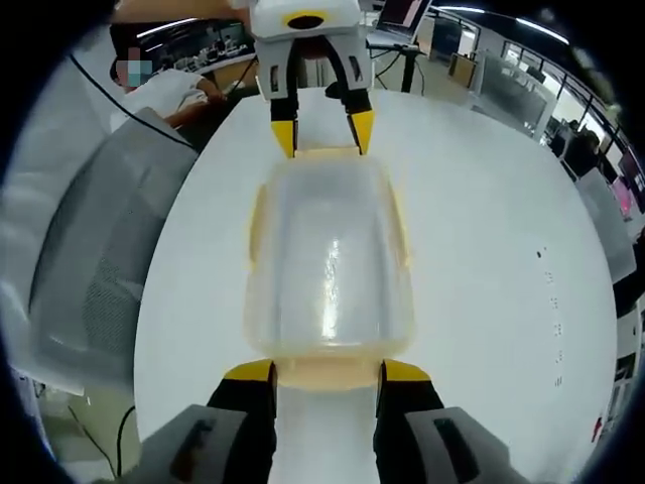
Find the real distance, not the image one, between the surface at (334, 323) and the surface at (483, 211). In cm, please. The 3D distance between the surface at (334, 323) and the surface at (483, 211) comes to 26.4cm.
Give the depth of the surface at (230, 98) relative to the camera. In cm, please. The photo places the surface at (230, 98) at a depth of 67.8cm.
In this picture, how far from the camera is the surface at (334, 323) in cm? The distance between the lens and the surface at (334, 323) is 19.1cm.
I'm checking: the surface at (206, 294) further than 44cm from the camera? nope
